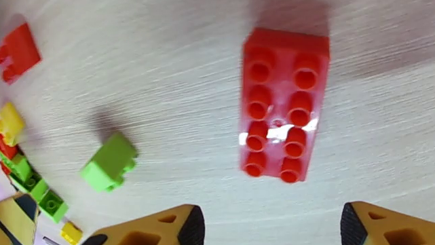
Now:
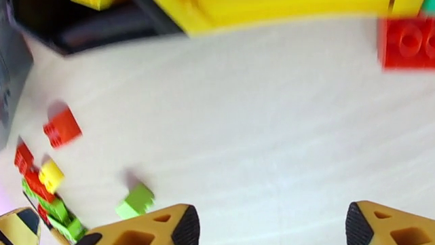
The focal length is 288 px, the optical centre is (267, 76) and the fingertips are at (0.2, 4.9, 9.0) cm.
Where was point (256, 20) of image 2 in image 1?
out of view
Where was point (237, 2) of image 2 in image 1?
out of view
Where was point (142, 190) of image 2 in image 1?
[120, 142]
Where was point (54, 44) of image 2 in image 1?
out of view
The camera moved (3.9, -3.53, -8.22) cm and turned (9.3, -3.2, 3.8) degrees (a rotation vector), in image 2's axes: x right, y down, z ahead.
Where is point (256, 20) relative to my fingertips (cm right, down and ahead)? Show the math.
In image 1: out of view, so can't triangulate
Depth: about 14.0 cm
Right of the camera = (x - centre x) * depth / focal length = (256 - 267) * 14.0 / 288 = -0.5 cm
Down from the camera = (y - centre y) * depth / focal length = (20 - 76) * 14.0 / 288 = -2.7 cm
From the fingertips = (right, down, depth) - fingertips = (-0.5, -2.7, 14.0) - (0.2, 4.9, 9.0) = (-0.7, -7.6, 5.0) cm
Is that point where the fingertips would close? no
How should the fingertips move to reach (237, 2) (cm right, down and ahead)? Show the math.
In image 1: out of view, so can't triangulate
Depth: about 13.0 cm
Right of the camera: about -1.4 cm
Down from the camera: about -3.5 cm
From the fingertips = (right, down, depth) - fingertips = (-1.4, -3.5, 13.0) - (0.2, 4.9, 9.0) = (-1.6, -8.4, 4.0) cm
Is that point where the fingertips would close? no
